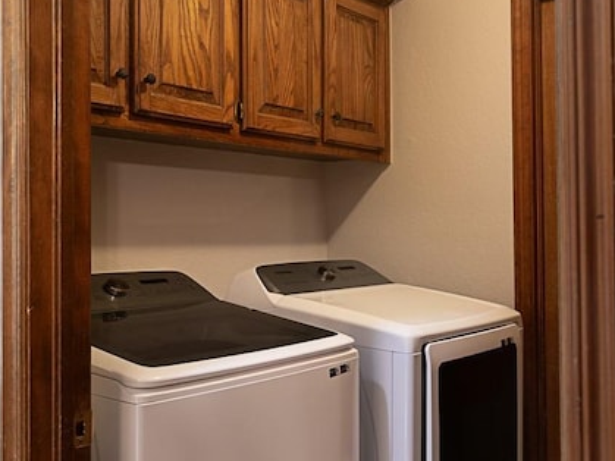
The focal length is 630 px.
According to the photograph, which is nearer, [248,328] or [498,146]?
[248,328]

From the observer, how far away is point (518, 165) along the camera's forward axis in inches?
86.2

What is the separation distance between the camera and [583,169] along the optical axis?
406 millimetres

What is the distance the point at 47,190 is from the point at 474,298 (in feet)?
5.63

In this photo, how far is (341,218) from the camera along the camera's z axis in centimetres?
268

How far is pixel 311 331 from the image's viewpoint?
1572 mm

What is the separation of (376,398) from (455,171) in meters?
1.01

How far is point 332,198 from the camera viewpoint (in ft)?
8.87

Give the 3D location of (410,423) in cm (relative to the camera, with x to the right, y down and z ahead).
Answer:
(26, 49, 161)

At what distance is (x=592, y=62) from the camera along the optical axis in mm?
400

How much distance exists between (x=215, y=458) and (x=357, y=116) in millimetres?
1514

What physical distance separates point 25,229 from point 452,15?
6.20 ft

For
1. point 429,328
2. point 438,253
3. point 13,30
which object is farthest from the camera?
point 438,253

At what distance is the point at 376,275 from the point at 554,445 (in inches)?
32.8

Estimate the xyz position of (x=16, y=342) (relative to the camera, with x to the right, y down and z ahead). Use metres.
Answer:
(-0.42, 0.16, 0.89)

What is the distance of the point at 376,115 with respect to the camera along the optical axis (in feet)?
8.07

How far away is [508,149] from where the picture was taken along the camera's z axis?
7.28 feet

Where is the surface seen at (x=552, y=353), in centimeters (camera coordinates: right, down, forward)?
(83, 42, 221)

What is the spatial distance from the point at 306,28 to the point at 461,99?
628 mm

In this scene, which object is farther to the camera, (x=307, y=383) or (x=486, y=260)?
(x=486, y=260)

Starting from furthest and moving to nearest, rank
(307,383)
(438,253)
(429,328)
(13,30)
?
1. (438,253)
2. (429,328)
3. (307,383)
4. (13,30)

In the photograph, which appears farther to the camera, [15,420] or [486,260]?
[486,260]

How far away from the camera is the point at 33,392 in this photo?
895 mm
